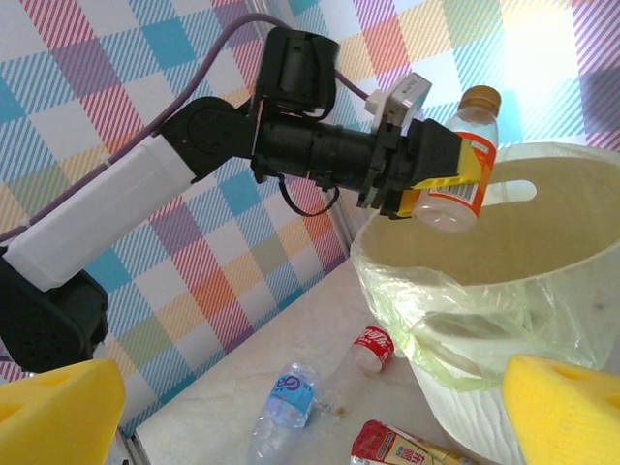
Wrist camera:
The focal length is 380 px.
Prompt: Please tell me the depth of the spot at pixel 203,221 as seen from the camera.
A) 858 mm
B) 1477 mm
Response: A

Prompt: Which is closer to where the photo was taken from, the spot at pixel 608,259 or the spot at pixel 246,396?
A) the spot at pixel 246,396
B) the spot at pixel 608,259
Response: B

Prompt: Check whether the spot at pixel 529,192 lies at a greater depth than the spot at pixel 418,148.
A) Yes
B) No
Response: A

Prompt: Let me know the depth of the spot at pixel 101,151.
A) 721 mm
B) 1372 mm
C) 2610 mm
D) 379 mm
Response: A

